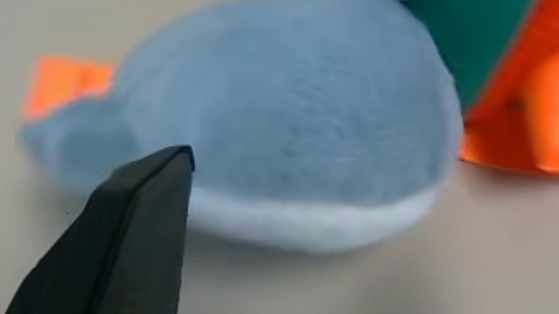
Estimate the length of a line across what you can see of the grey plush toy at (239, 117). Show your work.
Physical size ≈ 6.2 cm
Opposite edges: (208, 7), (277, 248)
Size in pixels = √((277 - 208)² + (248 - 7)²) = 251 px
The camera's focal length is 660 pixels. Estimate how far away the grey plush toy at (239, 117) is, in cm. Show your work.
Depth = focal length · physical size / size in pixels = 660 · 6.2 / 251 = 16.3 cm
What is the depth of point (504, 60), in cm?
18.6
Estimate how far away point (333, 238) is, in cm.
15.9
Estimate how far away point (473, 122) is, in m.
0.215
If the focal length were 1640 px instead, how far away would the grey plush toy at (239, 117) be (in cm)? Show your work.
Depth = focal length · physical size / size in pixels = 1640 · 6.2 / 251 = 40.5 cm
